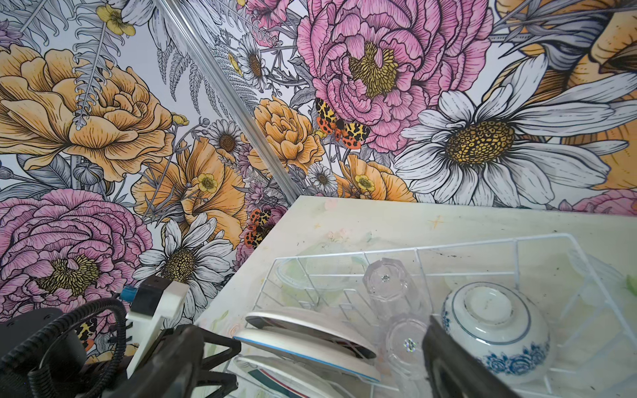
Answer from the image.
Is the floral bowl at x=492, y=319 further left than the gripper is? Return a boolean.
False

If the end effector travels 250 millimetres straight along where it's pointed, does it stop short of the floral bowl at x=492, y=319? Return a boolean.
False

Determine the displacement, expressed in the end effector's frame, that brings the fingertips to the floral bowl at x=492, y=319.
208 millimetres right, then 130 millimetres down, then 111 millimetres forward

